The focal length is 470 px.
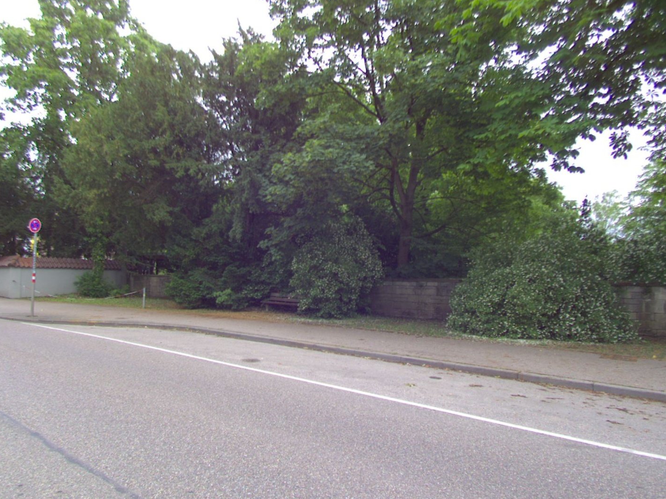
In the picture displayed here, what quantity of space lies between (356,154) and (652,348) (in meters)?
7.17

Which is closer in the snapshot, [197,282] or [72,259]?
[197,282]

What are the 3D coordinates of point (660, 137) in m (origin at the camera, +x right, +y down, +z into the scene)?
(9.36, -3.14, 14.39)

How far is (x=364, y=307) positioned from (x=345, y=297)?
1.29 meters

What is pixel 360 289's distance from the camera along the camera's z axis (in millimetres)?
14602

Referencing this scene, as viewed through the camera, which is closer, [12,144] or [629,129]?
[629,129]

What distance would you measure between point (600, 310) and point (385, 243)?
27.2 feet

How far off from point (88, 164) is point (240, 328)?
7.33 m

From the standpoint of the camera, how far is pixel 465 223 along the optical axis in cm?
1788

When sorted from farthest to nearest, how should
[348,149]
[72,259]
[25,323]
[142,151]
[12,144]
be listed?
[72,259]
[12,144]
[142,151]
[25,323]
[348,149]

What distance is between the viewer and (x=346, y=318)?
1491 cm

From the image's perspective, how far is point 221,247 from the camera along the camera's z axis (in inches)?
687

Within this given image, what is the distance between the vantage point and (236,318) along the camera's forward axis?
585 inches

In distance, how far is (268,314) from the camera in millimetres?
16355

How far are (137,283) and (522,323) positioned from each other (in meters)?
20.9

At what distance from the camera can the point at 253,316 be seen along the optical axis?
15.4 meters

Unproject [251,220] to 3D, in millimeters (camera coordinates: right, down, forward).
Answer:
(-3306, -1140, 18634)

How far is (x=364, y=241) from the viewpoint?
1542cm

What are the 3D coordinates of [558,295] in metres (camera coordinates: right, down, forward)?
(4.96, 0.99, 10.84)

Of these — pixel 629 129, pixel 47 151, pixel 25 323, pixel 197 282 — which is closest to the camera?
pixel 629 129

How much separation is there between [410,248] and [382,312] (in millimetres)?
2441

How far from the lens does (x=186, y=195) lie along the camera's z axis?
17114 mm

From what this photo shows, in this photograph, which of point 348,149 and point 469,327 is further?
point 469,327
